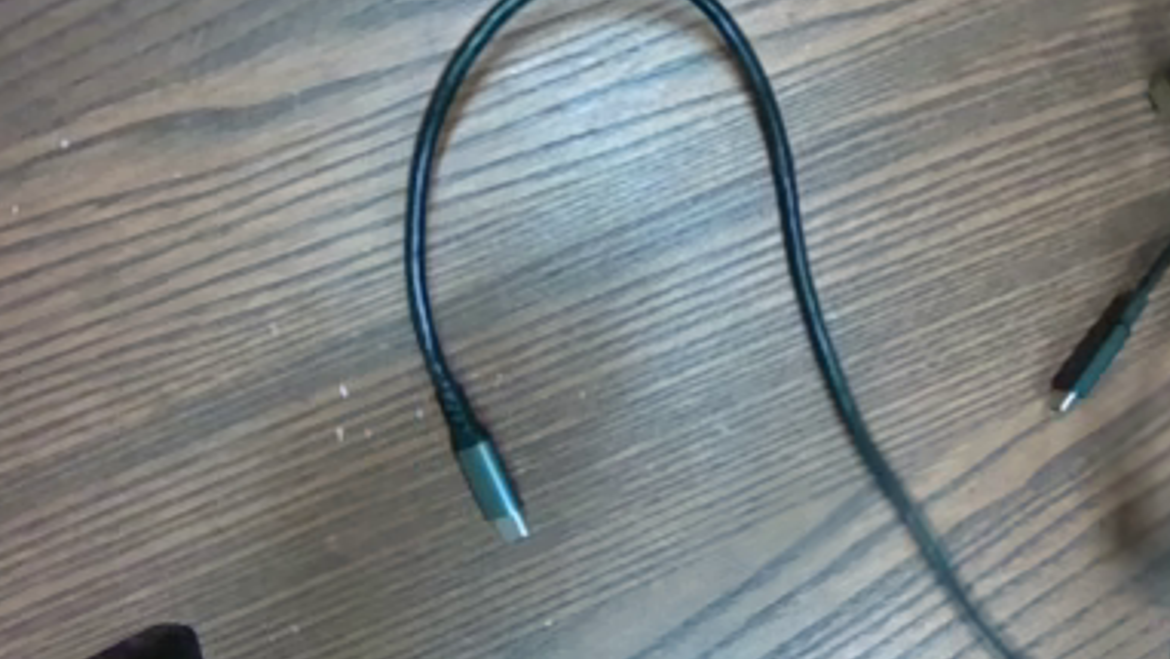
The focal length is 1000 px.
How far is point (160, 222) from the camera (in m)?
0.24
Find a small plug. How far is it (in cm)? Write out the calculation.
Location: (1098, 347)
Edges: (1054, 409), (1136, 295)
Span in the image = √((1136 - 1054)² + (409 - 295)²) = 140 px
Real span ≈ 4.0 cm
Distance from the camera = focal length × real span / span in the image = 1000 × 4.0 / 140 = 28.6 cm
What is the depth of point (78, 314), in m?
0.24
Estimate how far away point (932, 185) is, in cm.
27.5
